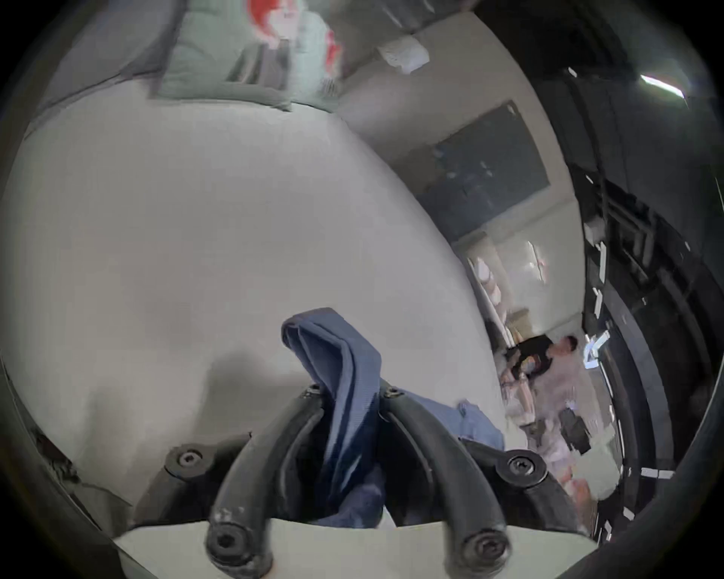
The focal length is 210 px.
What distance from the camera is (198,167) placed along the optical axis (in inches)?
6.91

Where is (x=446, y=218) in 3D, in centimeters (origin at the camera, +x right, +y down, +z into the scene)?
(123.5, -104.5, 290.3)

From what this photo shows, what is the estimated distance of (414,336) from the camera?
1.268ft

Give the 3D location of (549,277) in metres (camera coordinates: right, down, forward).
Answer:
(3.719, -0.239, 3.212)

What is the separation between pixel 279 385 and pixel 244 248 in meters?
0.136

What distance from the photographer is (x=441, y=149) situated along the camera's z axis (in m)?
2.244

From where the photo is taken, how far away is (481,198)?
8.505 ft

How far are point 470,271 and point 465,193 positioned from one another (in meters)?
1.107

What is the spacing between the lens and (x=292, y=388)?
169mm

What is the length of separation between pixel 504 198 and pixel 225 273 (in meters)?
3.460

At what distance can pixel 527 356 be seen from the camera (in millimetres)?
1482

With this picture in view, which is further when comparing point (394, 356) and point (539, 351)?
point (539, 351)

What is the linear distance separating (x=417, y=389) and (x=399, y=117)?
9.346 feet

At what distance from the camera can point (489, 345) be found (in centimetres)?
100.9

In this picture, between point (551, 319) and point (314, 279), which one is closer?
point (314, 279)

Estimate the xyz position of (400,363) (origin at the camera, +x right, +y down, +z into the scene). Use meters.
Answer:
(0.058, 0.113, 0.311)

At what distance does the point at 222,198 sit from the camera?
19.2 cm

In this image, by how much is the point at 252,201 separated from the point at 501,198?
337.3 cm

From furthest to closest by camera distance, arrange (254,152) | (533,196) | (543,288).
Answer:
(543,288) → (533,196) → (254,152)

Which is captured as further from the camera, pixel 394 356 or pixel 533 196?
pixel 533 196

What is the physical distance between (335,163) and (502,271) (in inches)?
140.48

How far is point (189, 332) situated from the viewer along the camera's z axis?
12.3cm

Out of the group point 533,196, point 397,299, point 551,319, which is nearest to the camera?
point 397,299
